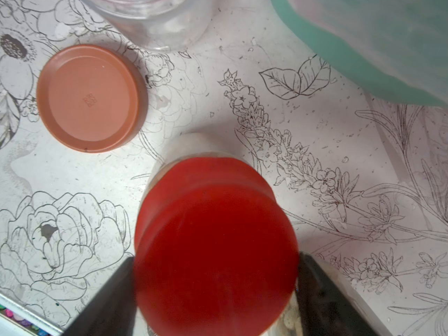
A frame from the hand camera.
Input: From the camera's view, would pushing the red lid at (215, 272) on its right side make it slide toward the brown lid at (92, 91)?
A: yes
B: no
Output: A: yes
Input: A robot ignoring depth compares the image sizes of the brown lid at (92, 91) and the red lid at (215, 272). Would it overestimate or underestimate the true size of the brown lid at (92, 91) relative to the red lid at (215, 272)?
A: overestimate
B: underestimate
Output: B: underestimate
Input: From the camera's view, which side of the brown lid at (92, 91) should you push, right or left, to slide it away from the red lid at (215, 272)?
A: left
B: right
Output: B: right
Input: If the brown lid at (92, 91) and the red lid at (215, 272) were slid sideways until both sat on one line of sight from the camera, which would be hidden behind the other, the brown lid at (92, 91) or the red lid at (215, 272)?
A: the red lid
B: the brown lid
Output: B: the brown lid
